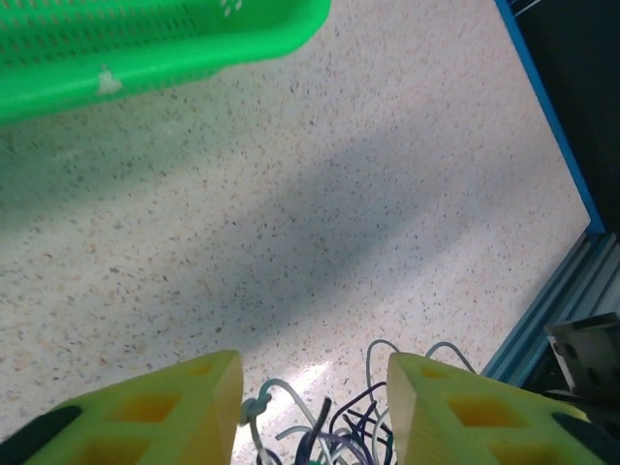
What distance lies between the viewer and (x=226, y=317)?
0.25 meters

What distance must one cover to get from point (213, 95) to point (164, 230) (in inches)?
4.19

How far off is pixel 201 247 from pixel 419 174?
0.23 m

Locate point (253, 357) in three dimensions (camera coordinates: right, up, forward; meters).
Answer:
(-0.039, -0.086, 0.256)

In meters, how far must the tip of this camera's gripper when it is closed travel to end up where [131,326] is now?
0.17

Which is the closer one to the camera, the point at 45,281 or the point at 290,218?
the point at 45,281

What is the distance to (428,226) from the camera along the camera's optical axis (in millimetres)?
368

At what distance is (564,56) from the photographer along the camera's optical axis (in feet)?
1.74

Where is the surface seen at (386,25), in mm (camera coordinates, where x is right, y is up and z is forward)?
(79, 213, 387)

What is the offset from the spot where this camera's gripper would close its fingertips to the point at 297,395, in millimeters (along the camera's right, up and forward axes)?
(-10, -83, 175)

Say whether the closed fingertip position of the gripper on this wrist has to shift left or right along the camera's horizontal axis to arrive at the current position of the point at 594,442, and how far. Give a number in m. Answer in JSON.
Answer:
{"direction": "right", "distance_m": 0.041}

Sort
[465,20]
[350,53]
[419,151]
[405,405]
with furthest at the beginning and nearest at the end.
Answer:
[465,20], [419,151], [350,53], [405,405]

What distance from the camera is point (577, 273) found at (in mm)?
516

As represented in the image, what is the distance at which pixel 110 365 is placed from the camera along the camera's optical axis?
21.3 cm

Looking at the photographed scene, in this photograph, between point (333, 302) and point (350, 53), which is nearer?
point (333, 302)

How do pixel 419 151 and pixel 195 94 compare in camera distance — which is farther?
pixel 419 151

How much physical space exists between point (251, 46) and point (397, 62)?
0.25 metres

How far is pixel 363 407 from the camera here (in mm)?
294

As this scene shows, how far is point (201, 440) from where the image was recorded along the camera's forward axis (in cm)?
6.3

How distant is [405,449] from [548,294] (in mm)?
473

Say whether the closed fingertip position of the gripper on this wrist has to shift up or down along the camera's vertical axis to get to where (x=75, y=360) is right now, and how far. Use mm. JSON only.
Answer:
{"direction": "down", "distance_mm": 36}

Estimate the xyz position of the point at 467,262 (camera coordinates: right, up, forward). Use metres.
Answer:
(0.163, -0.031, 0.389)

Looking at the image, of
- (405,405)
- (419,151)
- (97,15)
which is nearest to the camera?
(405,405)

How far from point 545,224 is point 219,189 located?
0.43 metres

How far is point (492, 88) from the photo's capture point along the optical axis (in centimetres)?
47.2

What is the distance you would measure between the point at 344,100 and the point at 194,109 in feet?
0.46

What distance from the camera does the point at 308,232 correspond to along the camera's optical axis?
11.65 inches
